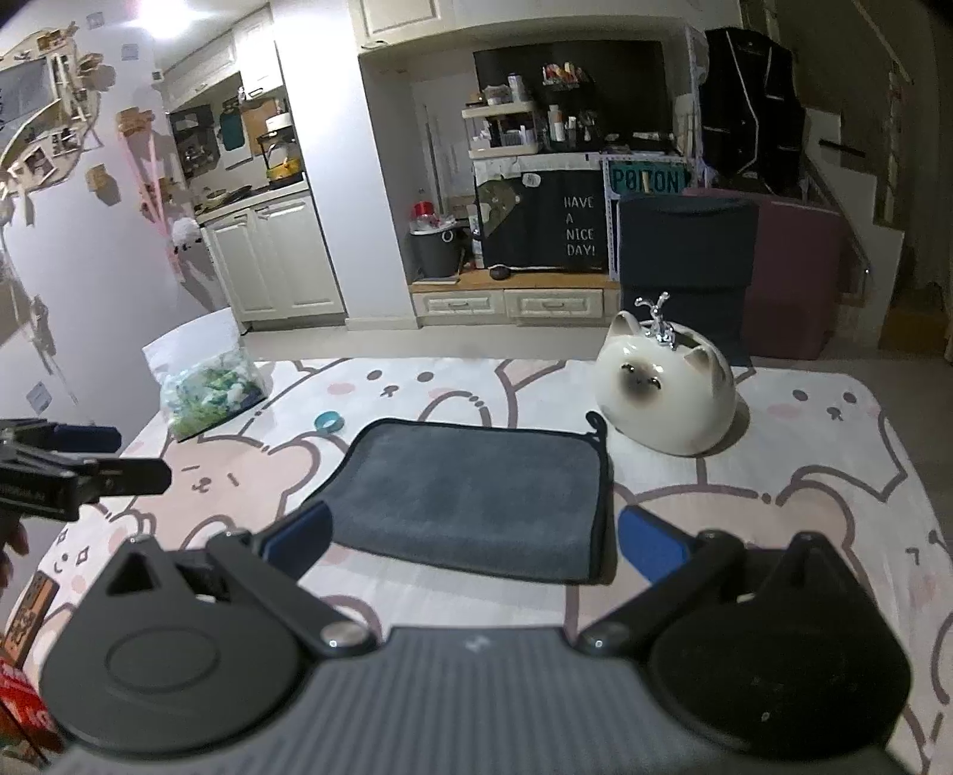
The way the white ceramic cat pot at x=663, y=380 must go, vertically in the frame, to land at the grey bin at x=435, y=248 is up.
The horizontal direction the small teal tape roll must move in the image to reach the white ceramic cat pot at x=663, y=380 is right.
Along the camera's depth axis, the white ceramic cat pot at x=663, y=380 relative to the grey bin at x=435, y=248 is closer.
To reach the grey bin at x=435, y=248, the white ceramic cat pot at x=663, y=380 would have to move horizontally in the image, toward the left.
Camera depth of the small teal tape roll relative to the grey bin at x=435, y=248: closer.
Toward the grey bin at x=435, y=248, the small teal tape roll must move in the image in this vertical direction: up.
